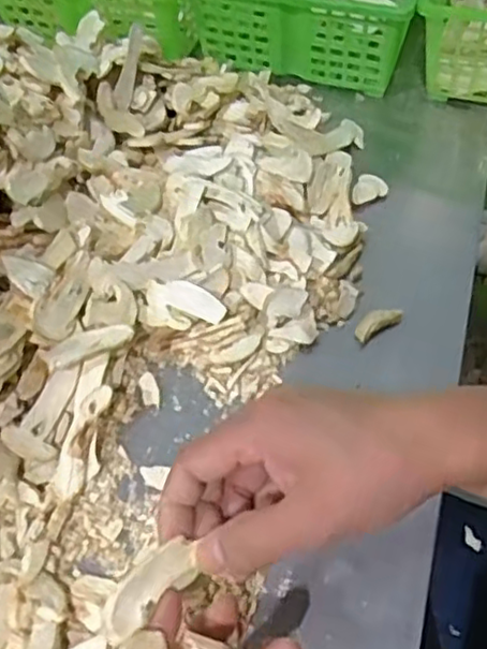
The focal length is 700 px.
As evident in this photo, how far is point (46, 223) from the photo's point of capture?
0.499 m

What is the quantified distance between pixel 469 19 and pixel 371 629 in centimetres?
45.5

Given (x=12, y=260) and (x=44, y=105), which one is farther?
(x=44, y=105)

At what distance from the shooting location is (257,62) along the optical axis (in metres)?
0.655

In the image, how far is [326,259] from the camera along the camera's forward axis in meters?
0.529

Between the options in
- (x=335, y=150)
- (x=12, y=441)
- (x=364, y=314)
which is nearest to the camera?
(x=12, y=441)

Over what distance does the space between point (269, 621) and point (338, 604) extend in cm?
4.0

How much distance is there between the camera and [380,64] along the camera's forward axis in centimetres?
61.1

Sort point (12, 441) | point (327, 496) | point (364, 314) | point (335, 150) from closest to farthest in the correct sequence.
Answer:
point (327, 496)
point (12, 441)
point (364, 314)
point (335, 150)

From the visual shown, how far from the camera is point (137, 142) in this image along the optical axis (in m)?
0.587

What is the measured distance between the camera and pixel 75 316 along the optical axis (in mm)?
485

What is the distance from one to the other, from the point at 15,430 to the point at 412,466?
0.260 metres

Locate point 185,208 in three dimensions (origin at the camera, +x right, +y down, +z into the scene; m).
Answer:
(-0.044, -0.088, 0.524)

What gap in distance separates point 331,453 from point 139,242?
24.7 centimetres

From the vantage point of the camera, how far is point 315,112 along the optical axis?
0.620 m

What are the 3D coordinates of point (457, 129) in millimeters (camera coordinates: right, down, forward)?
(194, -176, 612)

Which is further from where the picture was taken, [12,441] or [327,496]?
[12,441]

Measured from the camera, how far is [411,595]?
0.416 m

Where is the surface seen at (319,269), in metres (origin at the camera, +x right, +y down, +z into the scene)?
(0.057, -0.042, 0.527)

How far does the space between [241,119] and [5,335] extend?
286mm

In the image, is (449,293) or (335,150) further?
(335,150)

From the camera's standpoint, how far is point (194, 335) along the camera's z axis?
497mm

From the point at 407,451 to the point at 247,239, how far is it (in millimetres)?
239
